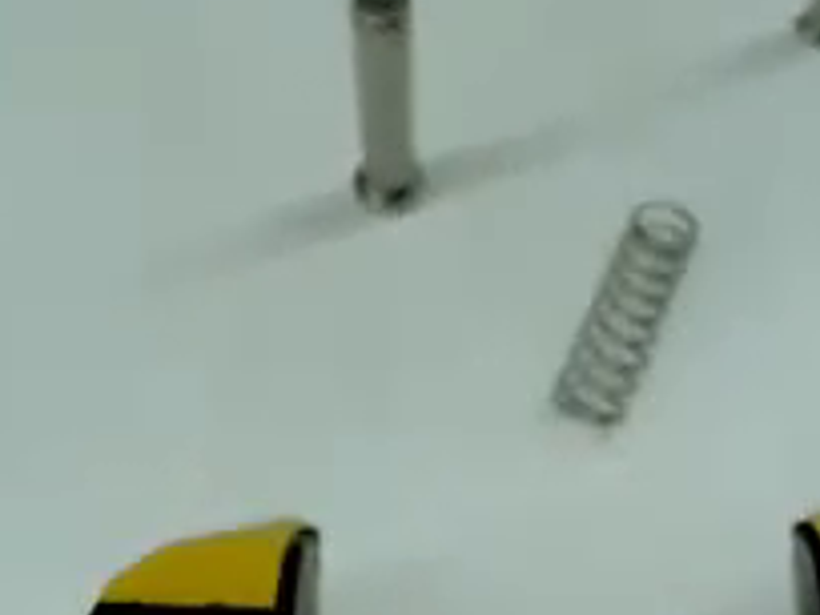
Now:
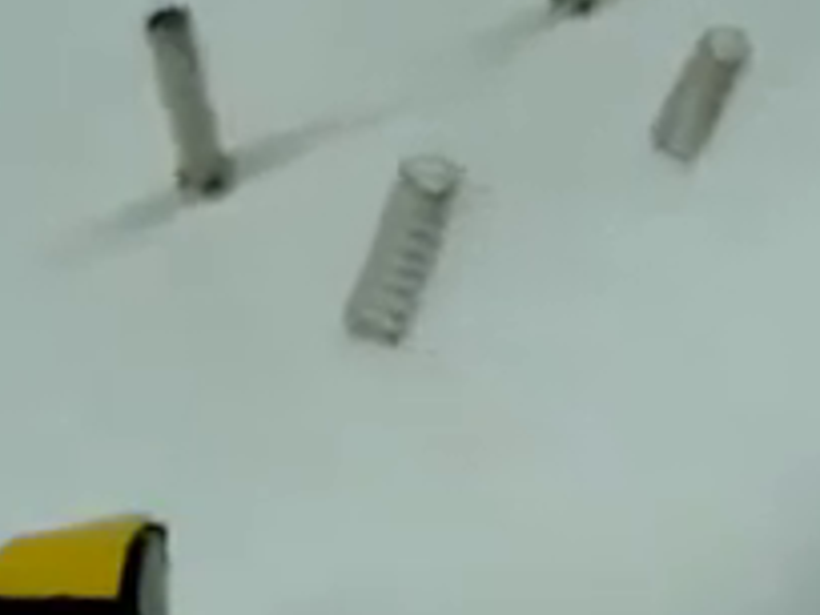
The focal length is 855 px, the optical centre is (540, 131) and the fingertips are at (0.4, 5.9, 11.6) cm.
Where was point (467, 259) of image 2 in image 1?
[692, 324]
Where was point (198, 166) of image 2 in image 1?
[384, 172]
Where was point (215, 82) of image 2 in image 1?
[418, 75]
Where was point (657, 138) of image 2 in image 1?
out of view
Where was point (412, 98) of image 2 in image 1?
[628, 119]
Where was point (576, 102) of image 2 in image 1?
[816, 150]
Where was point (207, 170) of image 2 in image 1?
[393, 178]
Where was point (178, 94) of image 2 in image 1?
[377, 86]
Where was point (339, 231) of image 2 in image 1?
[549, 274]
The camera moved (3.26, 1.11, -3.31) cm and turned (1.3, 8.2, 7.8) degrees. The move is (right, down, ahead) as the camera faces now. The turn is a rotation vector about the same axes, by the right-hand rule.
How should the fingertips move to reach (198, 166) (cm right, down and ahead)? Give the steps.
In image 1: (384, 172)
Lens distortion: too large to triangulate
Depth: about 21.5 cm
Right of the camera: about -9.1 cm
Down from the camera: about 0.9 cm
From the fingertips = (right, down, depth) - fingertips = (-9.1, 0.9, 21.5) - (0.4, 5.9, 11.6) = (-9.5, -5.0, 9.9) cm
If I closed now, would that point be between the fingertips? no
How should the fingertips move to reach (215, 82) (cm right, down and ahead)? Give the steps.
In image 1: (418, 75)
Lens distortion: too large to triangulate
Depth: about 25.3 cm
Right of the camera: about -10.2 cm
Down from the camera: about -1.5 cm
From the fingertips = (right, down, depth) - fingertips = (-10.2, -1.5, 25.3) - (0.4, 5.9, 11.6) = (-10.6, -7.4, 13.7) cm
If I closed now, would that point be between the fingertips? no
